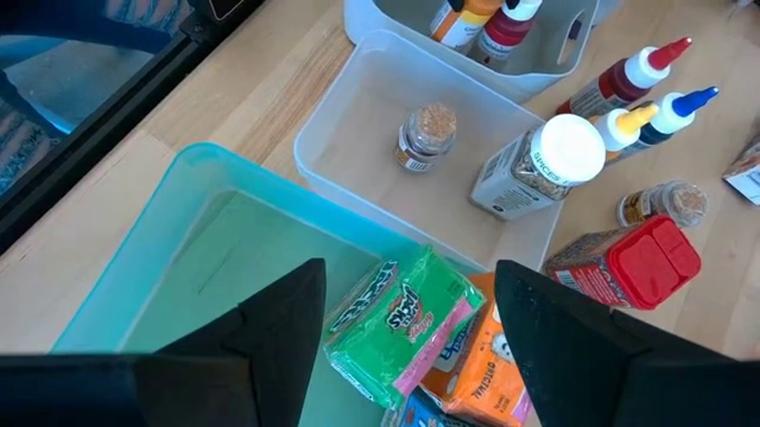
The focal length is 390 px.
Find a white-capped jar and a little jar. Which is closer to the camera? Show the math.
White-capped jar: pixel (550, 160), depth ≈ 23.3 cm
Little jar: pixel (429, 128), depth ≈ 27.6 cm
Compare the depths: 23.3 < 27.6
Closer to the camera: white-capped jar
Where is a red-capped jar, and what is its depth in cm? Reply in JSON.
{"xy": [626, 266], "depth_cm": 25.7}
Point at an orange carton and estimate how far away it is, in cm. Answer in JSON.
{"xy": [473, 384], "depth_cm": 17.6}
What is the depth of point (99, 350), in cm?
25.4
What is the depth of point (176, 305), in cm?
27.6
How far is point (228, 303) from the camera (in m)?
0.282
